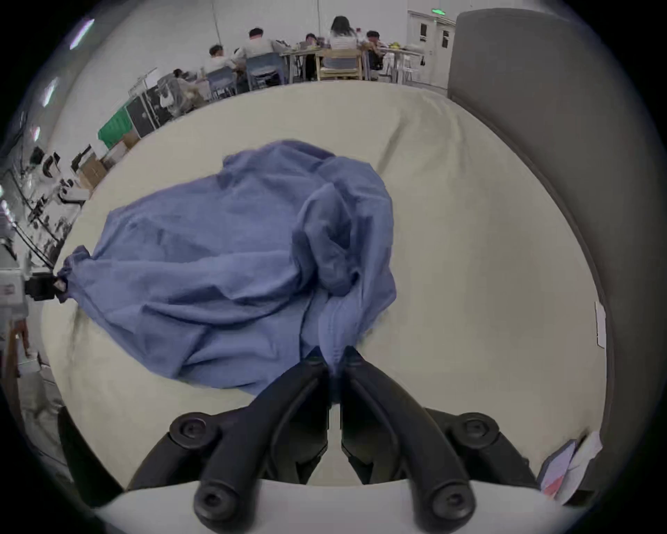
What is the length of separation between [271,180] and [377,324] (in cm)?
15.9

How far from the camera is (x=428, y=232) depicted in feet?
0.655

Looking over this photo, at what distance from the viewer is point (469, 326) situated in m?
0.149

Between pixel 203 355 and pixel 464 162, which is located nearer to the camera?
pixel 203 355

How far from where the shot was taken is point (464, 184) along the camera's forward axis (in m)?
0.243

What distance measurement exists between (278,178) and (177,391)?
230 mm

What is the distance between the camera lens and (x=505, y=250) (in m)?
0.184

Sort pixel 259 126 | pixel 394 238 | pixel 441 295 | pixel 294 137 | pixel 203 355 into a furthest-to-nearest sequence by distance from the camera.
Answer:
1. pixel 259 126
2. pixel 294 137
3. pixel 394 238
4. pixel 441 295
5. pixel 203 355

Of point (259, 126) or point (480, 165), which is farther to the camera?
point (259, 126)

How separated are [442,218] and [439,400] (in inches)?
7.58

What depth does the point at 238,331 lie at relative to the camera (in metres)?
0.124

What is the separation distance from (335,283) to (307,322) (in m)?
0.033

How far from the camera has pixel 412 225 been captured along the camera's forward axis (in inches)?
8.10

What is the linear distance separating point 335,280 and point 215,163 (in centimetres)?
36.0

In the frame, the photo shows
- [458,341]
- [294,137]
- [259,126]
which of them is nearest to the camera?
[458,341]

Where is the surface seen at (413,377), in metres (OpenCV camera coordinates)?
(0.064, 0.087, 0.134)

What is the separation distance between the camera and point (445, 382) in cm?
12.8

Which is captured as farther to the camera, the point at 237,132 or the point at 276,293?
the point at 237,132

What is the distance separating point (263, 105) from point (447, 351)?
815 millimetres

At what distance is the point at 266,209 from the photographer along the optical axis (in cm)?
16.2

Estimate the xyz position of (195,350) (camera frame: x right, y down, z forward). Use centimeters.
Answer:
(-10.2, 6.1, 11.5)

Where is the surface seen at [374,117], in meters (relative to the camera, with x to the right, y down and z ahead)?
(0.095, -0.350, 0.370)

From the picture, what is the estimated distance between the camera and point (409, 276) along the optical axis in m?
0.177
